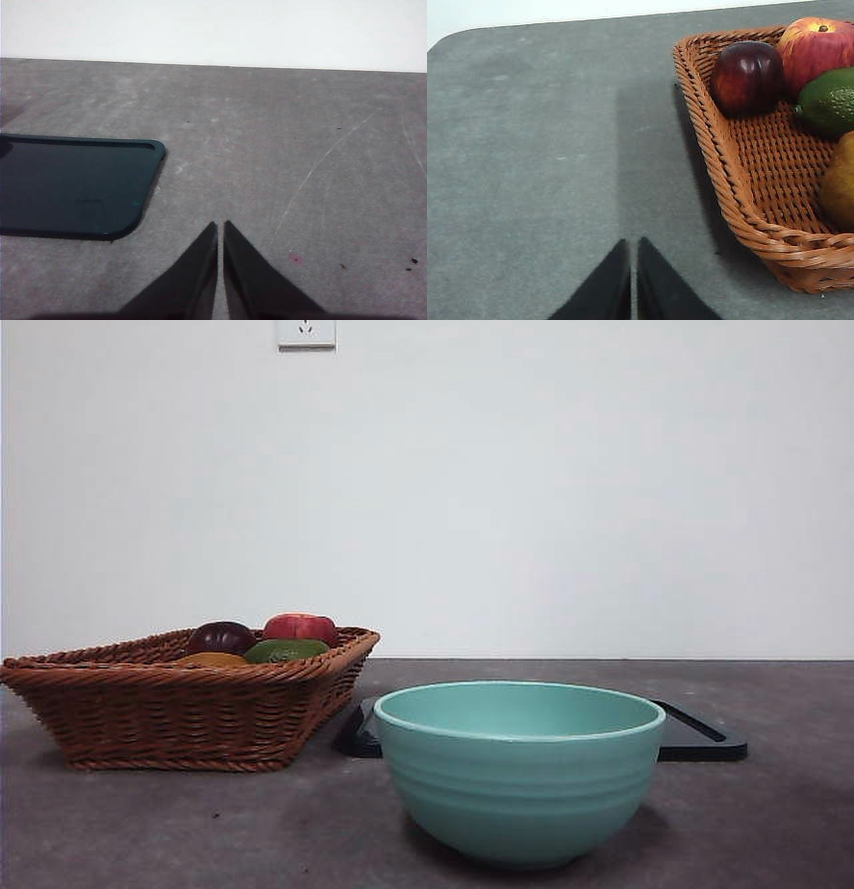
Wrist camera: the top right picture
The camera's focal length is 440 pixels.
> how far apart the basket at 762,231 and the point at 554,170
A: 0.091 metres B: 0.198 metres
B: 0.198 metres
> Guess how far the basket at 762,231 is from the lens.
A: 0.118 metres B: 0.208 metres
B: 0.208 metres
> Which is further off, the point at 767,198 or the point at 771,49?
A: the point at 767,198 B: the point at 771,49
B: the point at 771,49
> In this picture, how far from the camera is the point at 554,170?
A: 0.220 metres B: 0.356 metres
B: 0.356 metres
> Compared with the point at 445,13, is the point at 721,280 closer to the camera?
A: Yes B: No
A: Yes
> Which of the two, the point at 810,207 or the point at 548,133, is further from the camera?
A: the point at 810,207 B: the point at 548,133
B: the point at 548,133
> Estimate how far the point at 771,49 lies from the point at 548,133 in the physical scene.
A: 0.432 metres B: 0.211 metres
B: 0.211 metres
